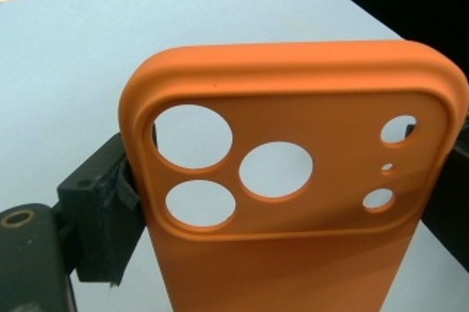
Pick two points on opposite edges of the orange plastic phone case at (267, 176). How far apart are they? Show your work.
Actual span ≈ 7.5 cm
Edges: (136, 178), (438, 174)
Span in the image = sqrt((438 - 136)^2 + (178 - 174)^2) = 302 px
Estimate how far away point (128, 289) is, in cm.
18.6
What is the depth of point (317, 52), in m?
0.066
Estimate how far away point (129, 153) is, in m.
0.073
